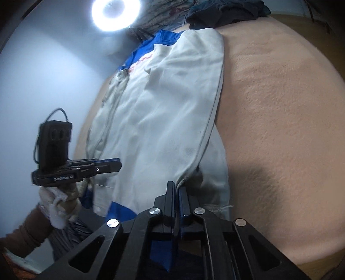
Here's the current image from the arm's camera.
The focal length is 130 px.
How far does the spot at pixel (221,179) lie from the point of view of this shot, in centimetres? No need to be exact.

Somewhere near 12 centimetres.

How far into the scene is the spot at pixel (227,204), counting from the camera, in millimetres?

That's 107 millimetres.

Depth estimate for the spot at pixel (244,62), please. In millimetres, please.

Estimated at 175 millimetres.

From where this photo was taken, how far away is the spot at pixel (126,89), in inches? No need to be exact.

Close to 14 inches.

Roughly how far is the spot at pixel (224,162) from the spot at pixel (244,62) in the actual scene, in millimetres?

roughly 180 millimetres

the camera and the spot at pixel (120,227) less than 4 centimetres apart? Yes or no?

no

